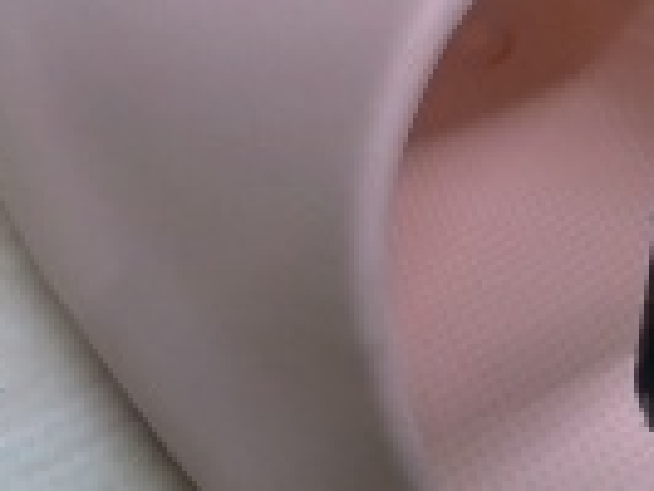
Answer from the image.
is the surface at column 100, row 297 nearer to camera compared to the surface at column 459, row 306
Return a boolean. true
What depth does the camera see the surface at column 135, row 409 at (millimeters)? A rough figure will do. ~158 millimetres
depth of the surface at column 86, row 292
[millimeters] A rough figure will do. ~153 millimetres
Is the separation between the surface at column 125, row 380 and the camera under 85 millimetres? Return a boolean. false
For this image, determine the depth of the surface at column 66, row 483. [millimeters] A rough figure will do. ~149 millimetres
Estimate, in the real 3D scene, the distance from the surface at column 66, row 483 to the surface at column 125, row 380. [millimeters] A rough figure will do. ~16 millimetres
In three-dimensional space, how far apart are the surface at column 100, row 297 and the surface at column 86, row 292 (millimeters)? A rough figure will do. ~8 millimetres
